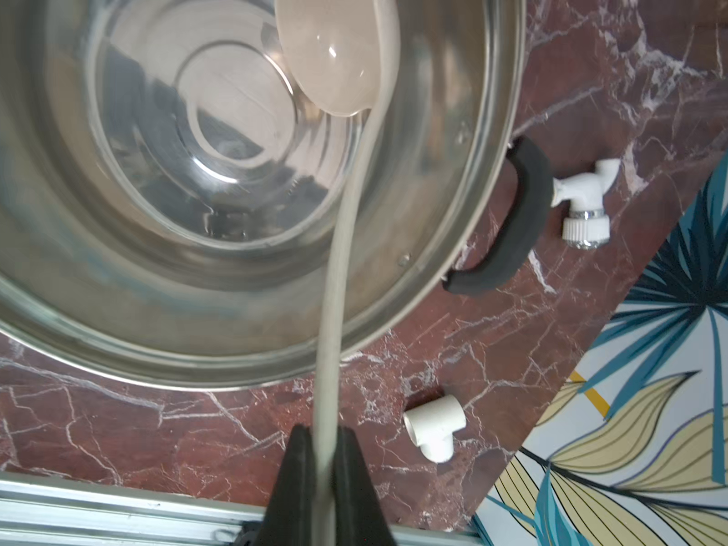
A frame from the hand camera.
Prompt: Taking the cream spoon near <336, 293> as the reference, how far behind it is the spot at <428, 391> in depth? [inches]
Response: about 11.0 inches

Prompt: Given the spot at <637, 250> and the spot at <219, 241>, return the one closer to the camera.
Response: the spot at <219, 241>

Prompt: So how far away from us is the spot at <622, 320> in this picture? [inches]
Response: about 20.6 inches

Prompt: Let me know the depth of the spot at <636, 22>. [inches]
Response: about 12.9 inches

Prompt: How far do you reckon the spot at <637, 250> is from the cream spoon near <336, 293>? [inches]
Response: about 19.7 inches

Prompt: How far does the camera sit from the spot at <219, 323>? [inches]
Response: about 6.6 inches

